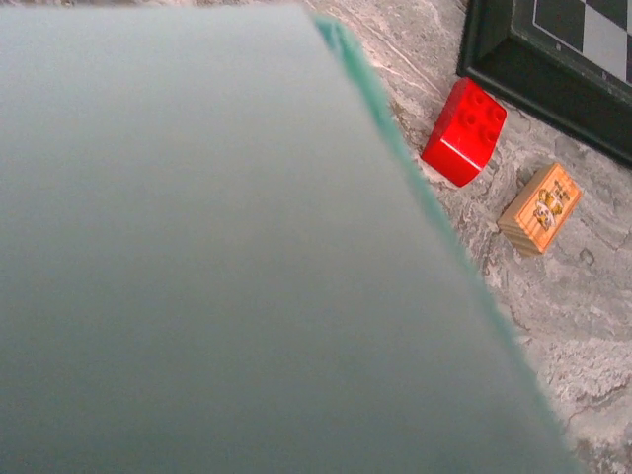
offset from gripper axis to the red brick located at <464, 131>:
Right 0.082 m and up 0.034 m.
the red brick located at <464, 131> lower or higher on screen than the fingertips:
Higher.
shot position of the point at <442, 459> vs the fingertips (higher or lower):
Lower.
